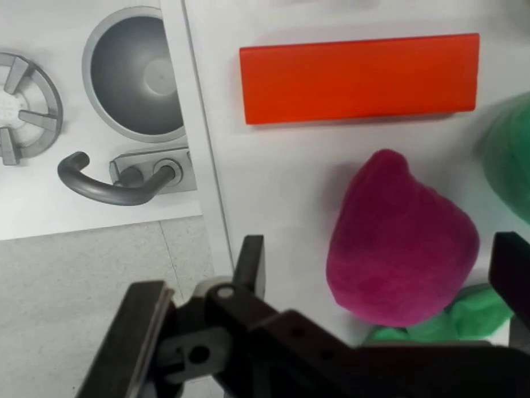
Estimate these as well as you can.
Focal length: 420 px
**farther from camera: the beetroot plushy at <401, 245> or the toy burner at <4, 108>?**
The toy burner

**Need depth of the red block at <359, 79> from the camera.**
6.4 in

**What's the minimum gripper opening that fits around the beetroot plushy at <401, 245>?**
2.2 in

